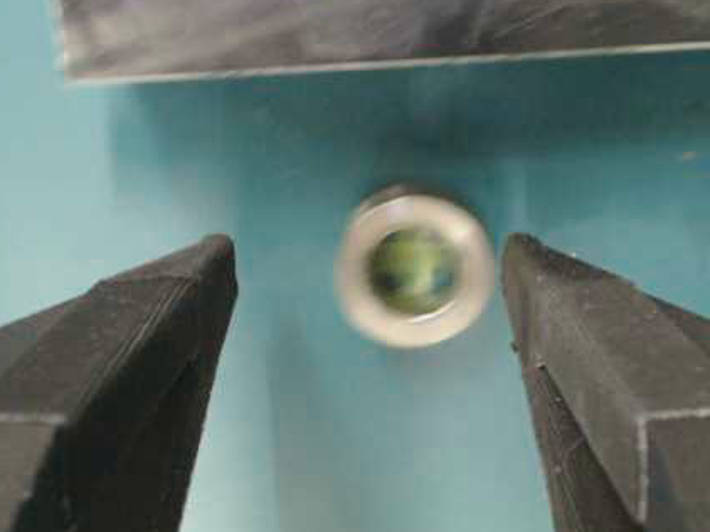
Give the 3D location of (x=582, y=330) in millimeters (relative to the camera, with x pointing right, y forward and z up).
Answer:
(23, 112, -7)

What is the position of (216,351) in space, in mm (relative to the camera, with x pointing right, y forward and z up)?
(-19, 147, -11)

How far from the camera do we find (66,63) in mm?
148

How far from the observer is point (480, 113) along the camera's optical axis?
0.563ft

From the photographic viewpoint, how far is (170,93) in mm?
173

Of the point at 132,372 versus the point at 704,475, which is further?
the point at 132,372

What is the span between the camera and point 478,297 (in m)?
0.174

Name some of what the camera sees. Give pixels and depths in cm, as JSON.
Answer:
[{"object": "washer", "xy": [416, 266], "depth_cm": 18.0}]

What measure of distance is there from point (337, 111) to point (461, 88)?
2.0 cm

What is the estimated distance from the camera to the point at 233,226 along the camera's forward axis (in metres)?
0.179

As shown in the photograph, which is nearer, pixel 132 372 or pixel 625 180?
pixel 132 372

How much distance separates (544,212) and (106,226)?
0.235 feet

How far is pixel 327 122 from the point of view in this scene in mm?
173

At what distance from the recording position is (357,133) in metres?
0.174

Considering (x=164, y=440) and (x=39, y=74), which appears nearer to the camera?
(x=164, y=440)

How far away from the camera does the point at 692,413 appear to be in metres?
0.091

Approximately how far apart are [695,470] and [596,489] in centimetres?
4.0

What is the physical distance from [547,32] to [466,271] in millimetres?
44
